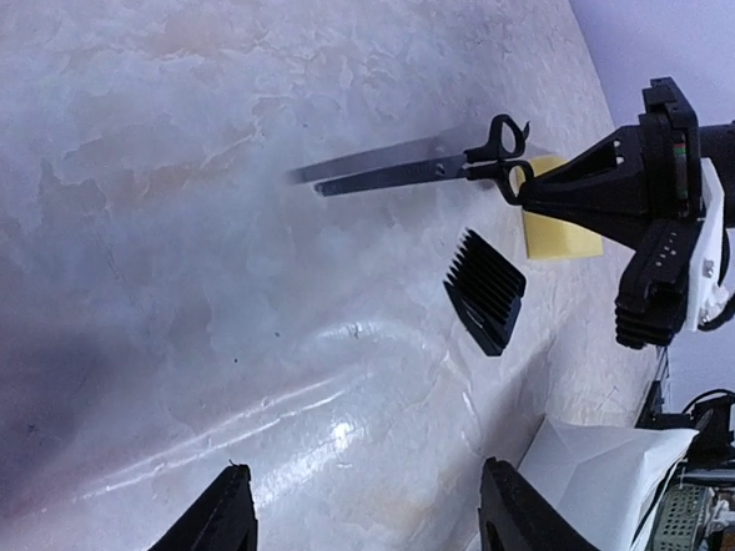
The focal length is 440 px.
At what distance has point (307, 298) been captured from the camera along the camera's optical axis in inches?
6.54

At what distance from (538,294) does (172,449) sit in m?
0.25

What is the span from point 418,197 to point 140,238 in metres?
0.14

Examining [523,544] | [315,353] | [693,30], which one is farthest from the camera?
[693,30]

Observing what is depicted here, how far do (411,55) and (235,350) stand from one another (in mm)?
185

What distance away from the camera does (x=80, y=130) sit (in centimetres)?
11.3

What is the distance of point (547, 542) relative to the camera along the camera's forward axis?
0.197 ft

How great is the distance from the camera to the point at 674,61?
48.8cm

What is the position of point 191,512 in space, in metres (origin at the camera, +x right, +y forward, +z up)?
(-0.033, 0.070, -0.045)

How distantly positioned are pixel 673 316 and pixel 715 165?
8.9 cm

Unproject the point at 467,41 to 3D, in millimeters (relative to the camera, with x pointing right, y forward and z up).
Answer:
(70, 274, 163)

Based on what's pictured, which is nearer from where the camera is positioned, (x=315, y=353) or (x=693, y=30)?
(x=315, y=353)

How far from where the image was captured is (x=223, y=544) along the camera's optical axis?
7.1cm

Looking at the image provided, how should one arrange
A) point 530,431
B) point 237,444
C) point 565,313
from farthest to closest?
point 565,313, point 530,431, point 237,444

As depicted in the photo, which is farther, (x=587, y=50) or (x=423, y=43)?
(x=587, y=50)

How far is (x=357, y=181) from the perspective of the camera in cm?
19.0

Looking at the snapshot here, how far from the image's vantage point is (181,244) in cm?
13.5

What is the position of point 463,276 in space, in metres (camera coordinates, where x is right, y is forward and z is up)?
(0.050, 0.227, 0.000)

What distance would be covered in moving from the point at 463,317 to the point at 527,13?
34.0 cm

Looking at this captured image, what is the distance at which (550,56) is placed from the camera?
1.290 ft

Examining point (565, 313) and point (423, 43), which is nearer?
point (423, 43)

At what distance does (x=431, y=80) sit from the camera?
0.24 meters

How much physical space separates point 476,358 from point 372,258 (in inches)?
3.56
